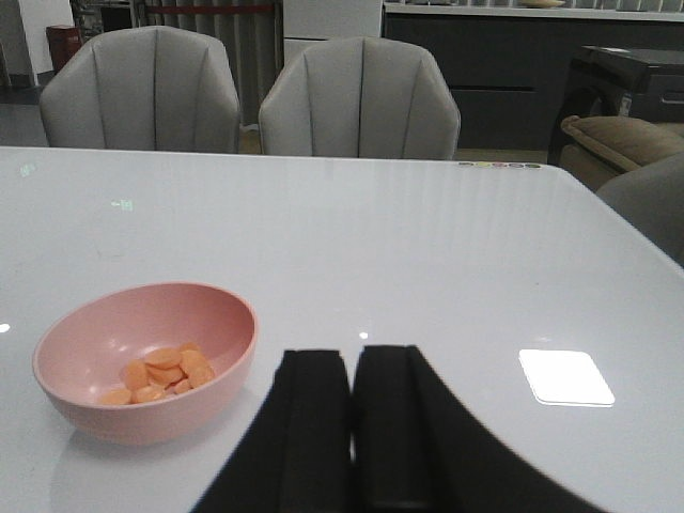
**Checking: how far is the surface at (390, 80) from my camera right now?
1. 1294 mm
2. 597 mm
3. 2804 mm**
1

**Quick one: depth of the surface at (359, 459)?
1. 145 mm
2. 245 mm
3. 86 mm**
3

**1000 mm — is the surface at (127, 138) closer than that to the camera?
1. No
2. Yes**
1

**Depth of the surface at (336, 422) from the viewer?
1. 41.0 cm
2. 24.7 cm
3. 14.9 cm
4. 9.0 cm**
4

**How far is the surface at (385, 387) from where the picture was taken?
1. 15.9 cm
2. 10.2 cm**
2

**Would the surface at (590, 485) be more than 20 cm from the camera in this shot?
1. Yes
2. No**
1

